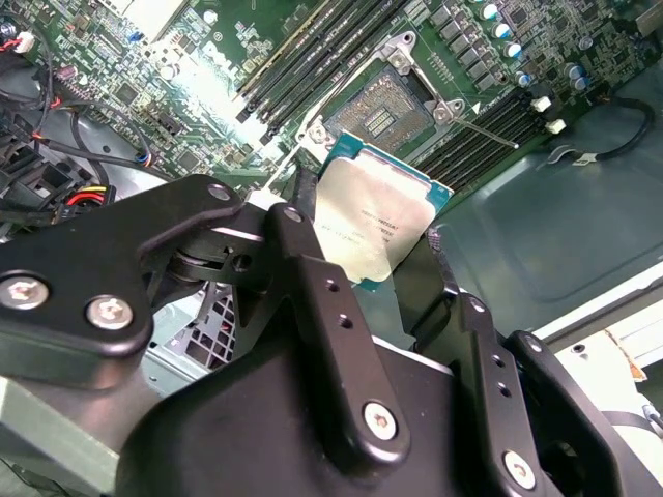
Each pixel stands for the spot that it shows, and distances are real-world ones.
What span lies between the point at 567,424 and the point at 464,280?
0.172 metres

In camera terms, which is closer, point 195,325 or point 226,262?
point 226,262

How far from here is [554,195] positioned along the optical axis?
0.838ft

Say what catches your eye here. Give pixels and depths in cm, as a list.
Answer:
- cpu (379,207): 14.4 cm

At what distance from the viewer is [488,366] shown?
92 millimetres

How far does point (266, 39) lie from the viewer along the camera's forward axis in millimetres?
258

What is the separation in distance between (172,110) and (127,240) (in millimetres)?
237

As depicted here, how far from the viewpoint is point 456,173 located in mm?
303

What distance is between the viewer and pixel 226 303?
0.373m

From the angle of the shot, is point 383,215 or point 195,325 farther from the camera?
point 195,325

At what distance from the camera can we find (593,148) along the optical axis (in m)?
0.255

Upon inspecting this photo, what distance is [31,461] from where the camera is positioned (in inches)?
2.37

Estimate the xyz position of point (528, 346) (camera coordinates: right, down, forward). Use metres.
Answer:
(0.054, 0.027, 0.111)

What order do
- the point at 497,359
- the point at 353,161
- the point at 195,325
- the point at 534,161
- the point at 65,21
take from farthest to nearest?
the point at 195,325 > the point at 534,161 > the point at 65,21 > the point at 353,161 > the point at 497,359

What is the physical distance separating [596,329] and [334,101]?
202mm

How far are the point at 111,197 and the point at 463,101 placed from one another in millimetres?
251

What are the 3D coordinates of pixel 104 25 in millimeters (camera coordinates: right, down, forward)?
(-142, -138, 254)

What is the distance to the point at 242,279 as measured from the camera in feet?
0.358
